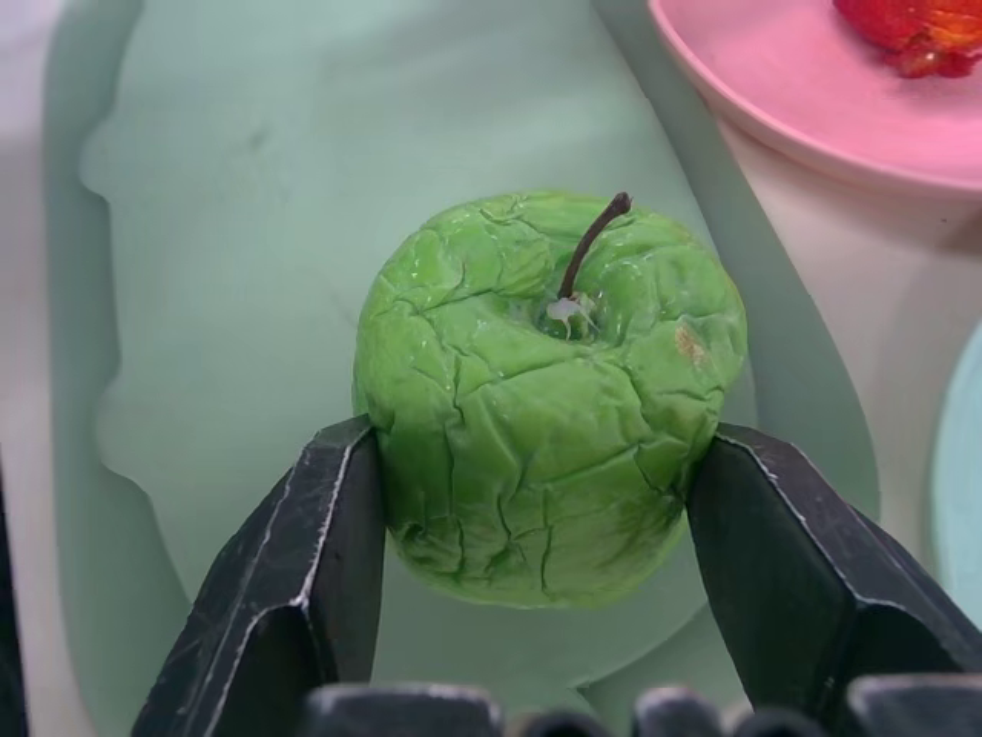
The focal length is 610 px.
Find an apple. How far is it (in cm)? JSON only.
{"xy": [550, 352], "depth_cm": 8.2}
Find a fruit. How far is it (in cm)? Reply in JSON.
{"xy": [929, 37], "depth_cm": 16.7}
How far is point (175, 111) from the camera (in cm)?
20.6
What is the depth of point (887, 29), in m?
0.173
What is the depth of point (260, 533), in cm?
6.5
